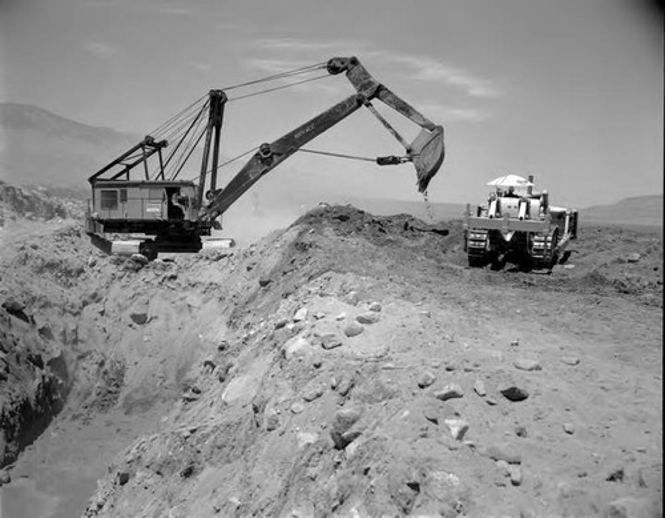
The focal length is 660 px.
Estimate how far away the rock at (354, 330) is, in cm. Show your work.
Edge pixels: (344, 329), (364, 329)
Actual span ≈ 27.6 cm
Apparent span = 364 − 344 = 20 px
Distance = focal length × actual span ÷ apparent span = 660 × 27.6 ÷ 20 = 910.8 cm
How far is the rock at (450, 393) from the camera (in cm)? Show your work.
Edge pixels: (434, 395), (461, 389)
Actual span ≈ 29.9 cm
Apparent span = √((461 − 434)² + (395 − 389)²) = 28 px
Distance = focal length × actual span ÷ apparent span = 660 × 29.9 ÷ 28 = 704.8 cm
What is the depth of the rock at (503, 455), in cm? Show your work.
Edge pixels: (485, 450), (521, 458)
Actual span ≈ 33.6 cm
Apparent span = √((521 − 485)² + (458 − 450)²) = 37 px
Distance = focal length × actual span ÷ apparent span = 660 × 33.6 ÷ 37 = 599.4 cm
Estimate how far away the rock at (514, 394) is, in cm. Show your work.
Edge pixels: (501, 389), (526, 399)
Actual span ≈ 28.0 cm
Apparent span = √((526 − 501)² + (399 − 389)²) = 27 px
Distance = focal length × actual span ÷ apparent span = 660 × 28.0 ÷ 27 = 684.4 cm
